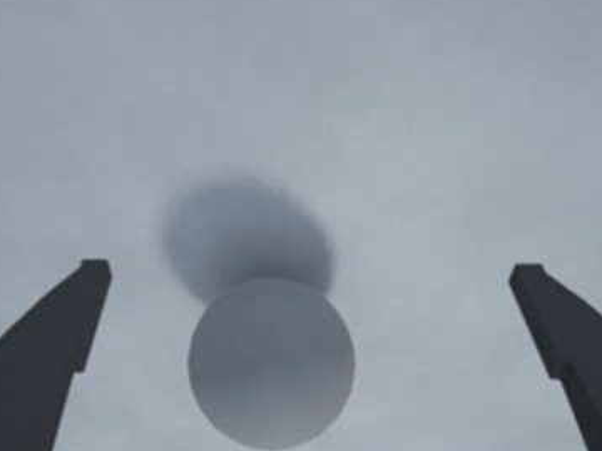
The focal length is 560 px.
Find: distance between gripper tips and the ball. Measure in mm. A rough figure will do.
62 millimeters
Should the hand be moved left or right to match up with pixel 544,418?
right
Find the distance between pixel 193,269 and the camera. Measure in mm. A rough figure will do.
239 millimeters
Determine whether the gripper is lined up with pixel 193,269 to a tolerance of 40 millimeters. Return a boolean.
false
Would the gripper still be short of pixel 544,418 after advancing 100 millimeters in the direction it points? Return a boolean.
false
